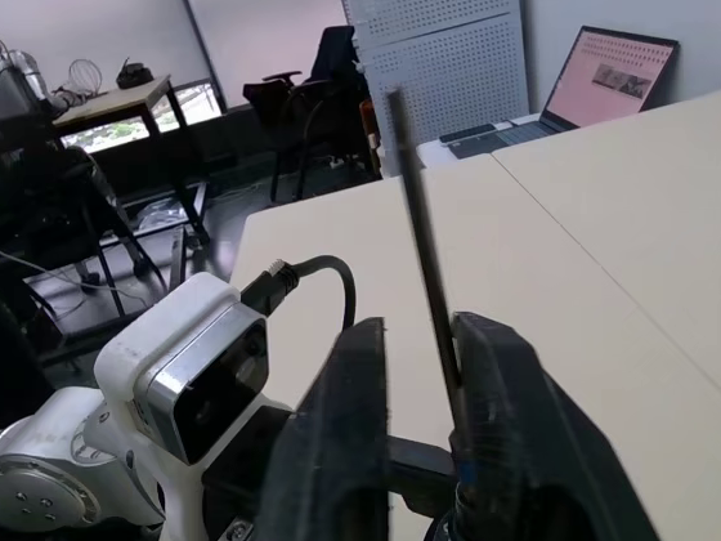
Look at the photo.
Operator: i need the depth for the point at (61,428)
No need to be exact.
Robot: 25 cm
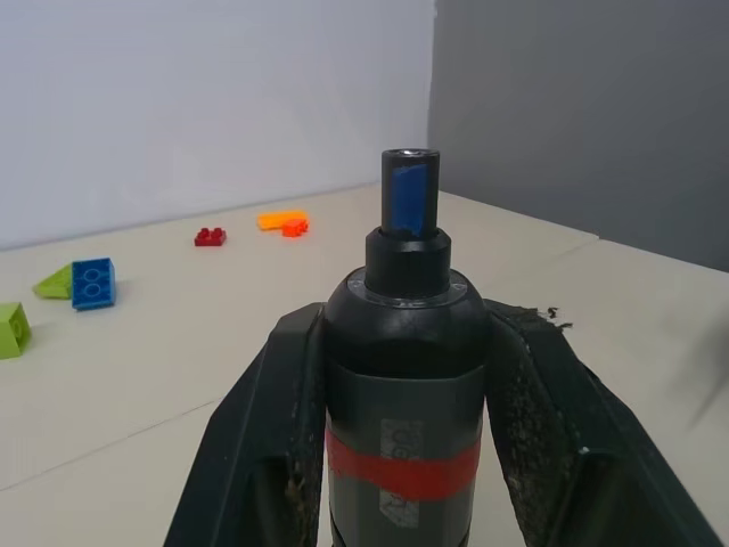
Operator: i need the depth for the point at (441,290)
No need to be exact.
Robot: 8 cm
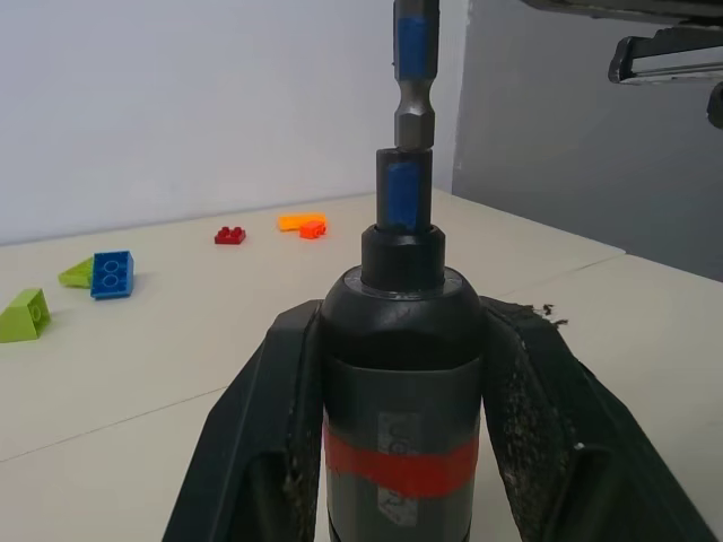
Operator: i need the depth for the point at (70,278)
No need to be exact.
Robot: 42 cm
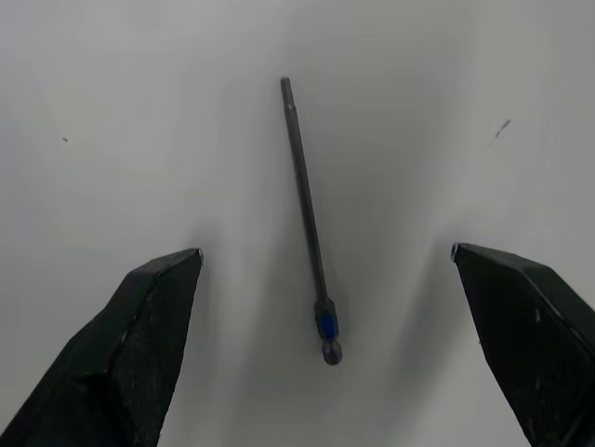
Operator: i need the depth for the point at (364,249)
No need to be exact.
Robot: 11 cm
